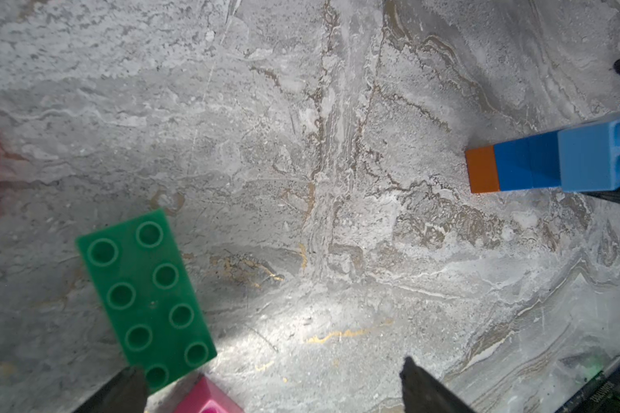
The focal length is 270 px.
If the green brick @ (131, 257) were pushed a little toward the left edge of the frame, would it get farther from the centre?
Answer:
yes
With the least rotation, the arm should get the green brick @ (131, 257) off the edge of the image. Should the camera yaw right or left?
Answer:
right
